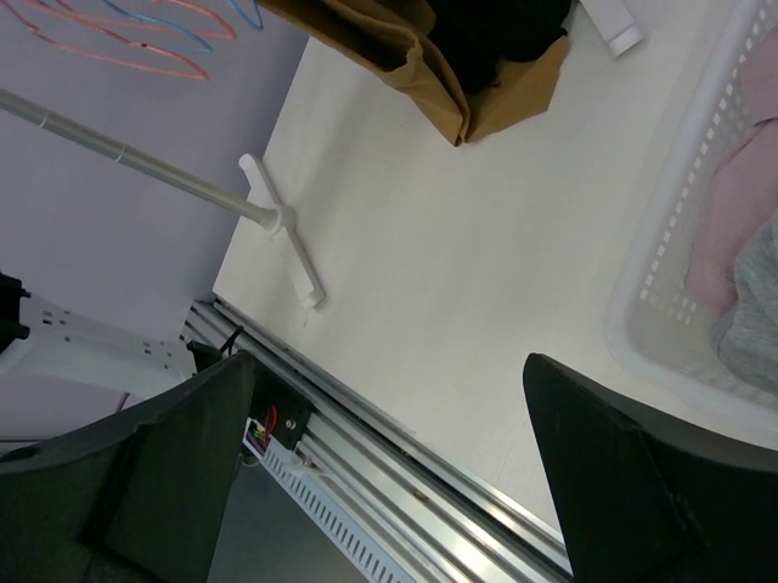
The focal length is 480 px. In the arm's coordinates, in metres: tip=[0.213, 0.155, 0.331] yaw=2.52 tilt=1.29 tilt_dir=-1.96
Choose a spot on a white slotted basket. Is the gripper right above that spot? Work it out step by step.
White slotted basket: at (658, 328)
Where the gripper would land: (642, 419)
Offset right in the image ≈ 0.036 m
Offset up in the image ≈ 0.055 m
Image right, in the arm's axes = (cos(yaw), sin(yaw)) = (cos(2.52), sin(2.52)) = (-0.813, 0.582)
Image up, in the arm's axes = (-sin(yaw), cos(yaw)) = (-0.582, -0.813)
Move = offset right * image right + offset up * image up = 0.036 * (-0.813, 0.582) + 0.055 * (-0.582, -0.813) = (-0.061, -0.024) m
New position = tip + move = (0.213, 0.155) + (-0.061, -0.024) = (0.152, 0.131) m
Distance to move = sqrt((-0.061)^2 + (-0.024)^2) = 0.066 m
Lined up (within 0.02 m)? 0.066 >= 0.02, so no
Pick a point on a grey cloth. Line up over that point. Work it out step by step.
Grey cloth: at (744, 334)
Where the gripper would land: (642, 419)
Offset right in the image ≈ 0.084 m
Offset up in the image ≈ 0.039 m
Image right, in the arm's axes = (cos(yaw), sin(yaw)) = (cos(2.52), sin(2.52)) = (-0.813, 0.582)
Image up, in the arm's axes = (-sin(yaw), cos(yaw)) = (-0.582, -0.813)
Move = offset right * image right + offset up * image up = 0.084 * (-0.813, 0.582) + 0.039 * (-0.582, -0.813) = (-0.091, 0.017) m
New position = tip + move = (0.213, 0.155) + (-0.091, 0.017) = (0.122, 0.172) m
Distance to move = sqrt((-0.091)^2 + 0.017^2) = 0.093 m
Lined up before the move (within 0.02 m)? 0.093 >= 0.02, so no
